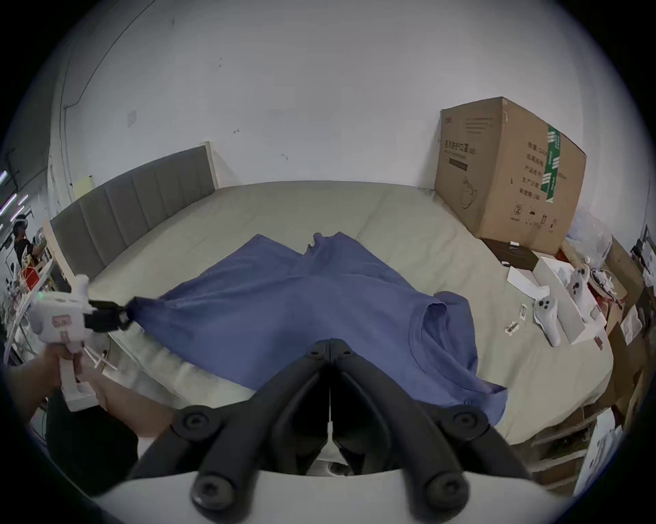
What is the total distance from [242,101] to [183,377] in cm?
141.0

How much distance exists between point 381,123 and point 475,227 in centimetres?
75.7

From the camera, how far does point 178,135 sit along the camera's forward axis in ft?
3.378

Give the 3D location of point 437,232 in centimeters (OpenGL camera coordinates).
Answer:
(35.7, 9.8, -56.6)

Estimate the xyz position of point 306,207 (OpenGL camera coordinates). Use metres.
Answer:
(-0.085, 0.217, -0.746)

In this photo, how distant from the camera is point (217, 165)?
1.170 meters

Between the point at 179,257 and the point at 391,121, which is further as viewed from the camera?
the point at 391,121

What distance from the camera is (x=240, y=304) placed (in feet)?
1.087

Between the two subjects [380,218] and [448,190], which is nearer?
[380,218]

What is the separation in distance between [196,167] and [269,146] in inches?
20.41

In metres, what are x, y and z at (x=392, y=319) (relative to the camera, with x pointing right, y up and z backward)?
(0.097, -0.086, -0.274)

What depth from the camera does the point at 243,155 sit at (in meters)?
1.108

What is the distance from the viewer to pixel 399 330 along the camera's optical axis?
0.260 metres

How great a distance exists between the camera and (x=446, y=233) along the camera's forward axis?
0.561 meters

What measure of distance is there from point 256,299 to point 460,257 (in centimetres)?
51.7

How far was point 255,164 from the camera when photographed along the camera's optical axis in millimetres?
1143

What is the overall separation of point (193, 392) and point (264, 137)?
1296 millimetres

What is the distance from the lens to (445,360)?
216 millimetres

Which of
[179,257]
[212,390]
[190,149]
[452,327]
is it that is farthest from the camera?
[190,149]

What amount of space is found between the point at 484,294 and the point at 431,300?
18.5cm

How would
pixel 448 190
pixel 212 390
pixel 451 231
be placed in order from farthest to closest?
pixel 448 190, pixel 451 231, pixel 212 390

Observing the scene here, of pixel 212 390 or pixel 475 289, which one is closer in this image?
pixel 212 390

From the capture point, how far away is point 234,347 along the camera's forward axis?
0.846 ft
